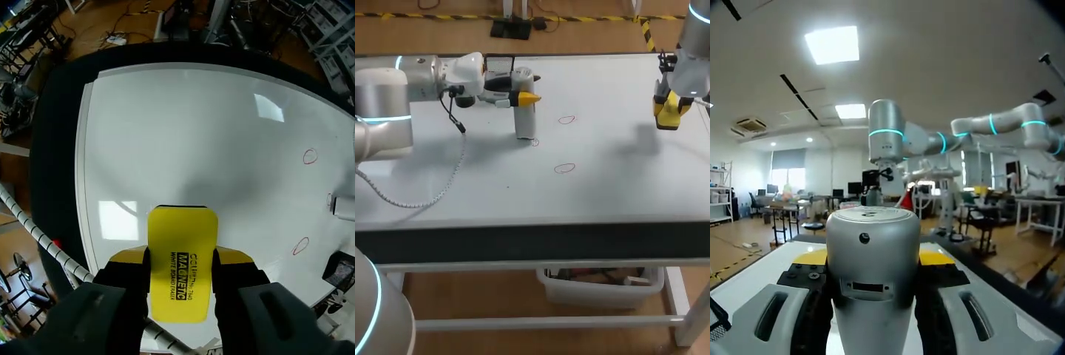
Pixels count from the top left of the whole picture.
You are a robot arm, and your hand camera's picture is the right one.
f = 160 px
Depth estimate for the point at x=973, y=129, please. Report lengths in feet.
2.1
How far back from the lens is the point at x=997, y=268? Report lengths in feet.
4.4
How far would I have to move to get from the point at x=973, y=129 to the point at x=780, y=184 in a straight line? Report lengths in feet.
18.6
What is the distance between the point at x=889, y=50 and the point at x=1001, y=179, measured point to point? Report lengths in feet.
16.7
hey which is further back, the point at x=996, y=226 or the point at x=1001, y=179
point at x=1001, y=179
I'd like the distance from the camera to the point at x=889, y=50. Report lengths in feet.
4.9
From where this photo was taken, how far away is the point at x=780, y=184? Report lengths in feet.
14.8
